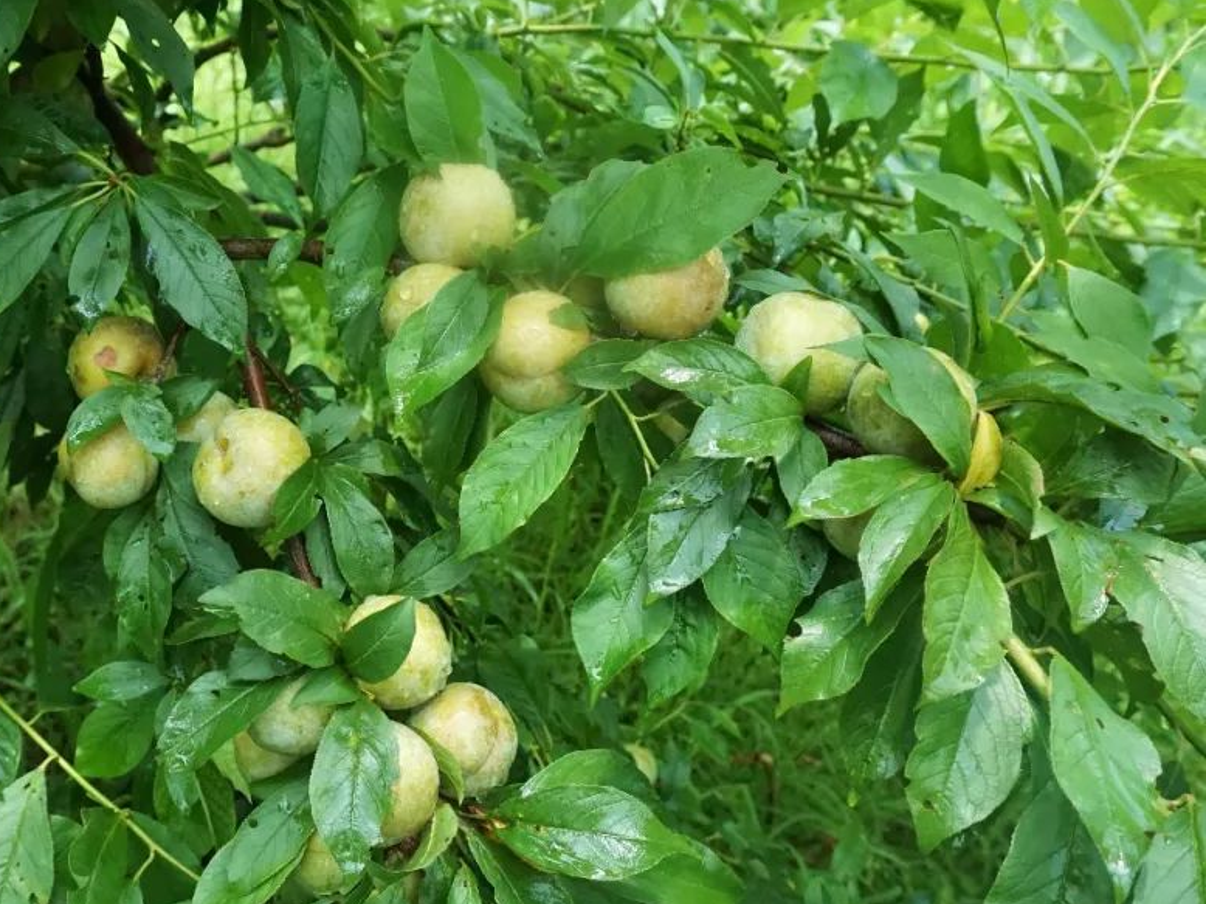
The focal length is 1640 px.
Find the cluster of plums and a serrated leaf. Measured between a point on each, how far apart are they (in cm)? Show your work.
Cluster of plums: pixel (416, 737), depth ≈ 59.3 cm
Serrated leaf: pixel (518, 475), depth ≈ 58.4 cm
Difference across the image ≈ 10.1 cm
Depth difference = 59.3 - 58.4 = 0.9 cm
Straight-line distance = √(difference across the image² + depth difference²) = √(10.1² + 0.9²) = 10.1 cm
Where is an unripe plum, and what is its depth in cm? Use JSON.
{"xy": [888, 420], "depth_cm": 56.7}
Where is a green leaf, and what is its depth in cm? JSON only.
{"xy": [656, 213], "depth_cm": 58.7}
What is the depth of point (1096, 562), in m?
0.535
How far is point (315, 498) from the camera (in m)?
0.635
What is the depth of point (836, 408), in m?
0.593
